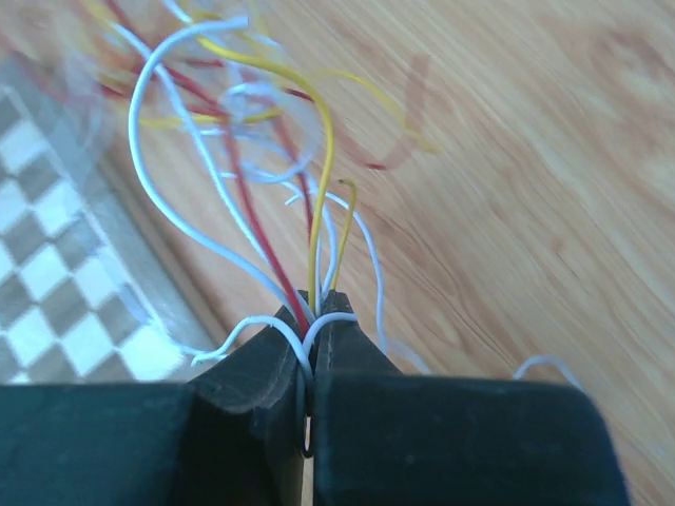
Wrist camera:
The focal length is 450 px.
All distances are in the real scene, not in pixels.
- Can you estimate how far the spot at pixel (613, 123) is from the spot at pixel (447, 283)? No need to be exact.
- 13 cm
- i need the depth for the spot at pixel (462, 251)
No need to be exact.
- 27 cm
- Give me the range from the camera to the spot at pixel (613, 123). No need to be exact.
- 27 cm
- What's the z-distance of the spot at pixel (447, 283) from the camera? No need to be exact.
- 27 cm
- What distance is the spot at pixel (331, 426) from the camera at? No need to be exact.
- 3 cm
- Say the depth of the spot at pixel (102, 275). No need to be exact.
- 28 cm
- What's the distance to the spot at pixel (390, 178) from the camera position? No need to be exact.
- 29 cm
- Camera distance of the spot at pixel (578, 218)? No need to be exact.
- 26 cm
